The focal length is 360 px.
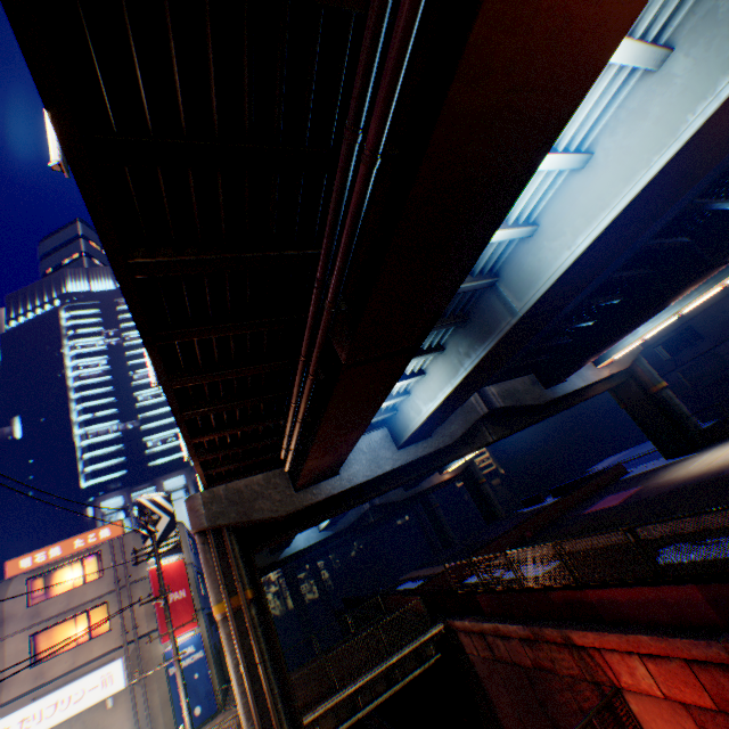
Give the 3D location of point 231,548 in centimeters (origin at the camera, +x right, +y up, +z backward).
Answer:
(-531, -736, -1458)

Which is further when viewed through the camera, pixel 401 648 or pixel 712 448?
pixel 712 448

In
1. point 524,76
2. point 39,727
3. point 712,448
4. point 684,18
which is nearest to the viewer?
point 524,76

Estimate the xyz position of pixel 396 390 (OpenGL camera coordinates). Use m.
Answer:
(1.37, -1.08, -15.43)

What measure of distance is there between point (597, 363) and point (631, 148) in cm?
2191

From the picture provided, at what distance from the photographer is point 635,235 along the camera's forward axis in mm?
8641

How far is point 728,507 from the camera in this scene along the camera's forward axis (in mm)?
6684

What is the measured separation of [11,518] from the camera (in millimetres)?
44531

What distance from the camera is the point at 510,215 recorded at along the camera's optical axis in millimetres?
8562

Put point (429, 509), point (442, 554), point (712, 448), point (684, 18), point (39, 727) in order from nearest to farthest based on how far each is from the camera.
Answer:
point (684, 18) < point (39, 727) < point (712, 448) < point (442, 554) < point (429, 509)

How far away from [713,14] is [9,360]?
75.9m

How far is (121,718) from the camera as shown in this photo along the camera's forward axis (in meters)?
19.4

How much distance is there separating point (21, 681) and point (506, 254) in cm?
3084

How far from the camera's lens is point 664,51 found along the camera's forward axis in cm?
597

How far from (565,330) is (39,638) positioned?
1339 inches

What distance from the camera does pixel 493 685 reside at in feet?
48.9

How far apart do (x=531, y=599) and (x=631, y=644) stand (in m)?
3.53

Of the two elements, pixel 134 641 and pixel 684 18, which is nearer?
pixel 684 18

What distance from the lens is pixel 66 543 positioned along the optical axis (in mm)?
22531

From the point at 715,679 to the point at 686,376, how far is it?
3605cm

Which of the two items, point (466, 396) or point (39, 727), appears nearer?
point (466, 396)

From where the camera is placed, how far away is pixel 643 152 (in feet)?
22.0

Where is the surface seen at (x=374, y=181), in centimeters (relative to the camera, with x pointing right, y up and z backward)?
(13, 251, -501)
